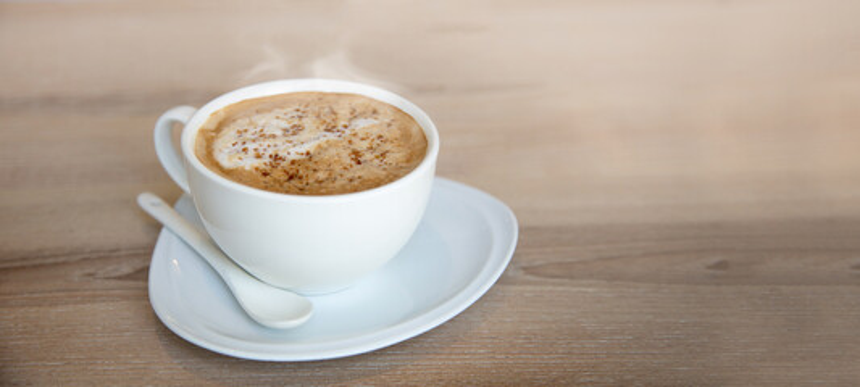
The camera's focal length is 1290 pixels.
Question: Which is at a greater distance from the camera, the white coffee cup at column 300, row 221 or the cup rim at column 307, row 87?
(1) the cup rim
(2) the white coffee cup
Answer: 1

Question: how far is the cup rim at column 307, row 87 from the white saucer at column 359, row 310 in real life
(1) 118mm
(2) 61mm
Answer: 1

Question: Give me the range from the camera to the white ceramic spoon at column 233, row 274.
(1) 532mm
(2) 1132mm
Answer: 1

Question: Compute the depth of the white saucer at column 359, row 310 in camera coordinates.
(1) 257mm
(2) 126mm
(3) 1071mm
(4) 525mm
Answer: 4

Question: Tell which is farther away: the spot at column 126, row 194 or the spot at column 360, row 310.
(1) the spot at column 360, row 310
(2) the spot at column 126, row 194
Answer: 2

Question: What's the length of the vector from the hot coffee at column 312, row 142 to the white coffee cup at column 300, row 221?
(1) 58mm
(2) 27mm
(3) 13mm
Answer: 1

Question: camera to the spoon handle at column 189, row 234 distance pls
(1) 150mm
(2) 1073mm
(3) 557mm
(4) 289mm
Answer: 3

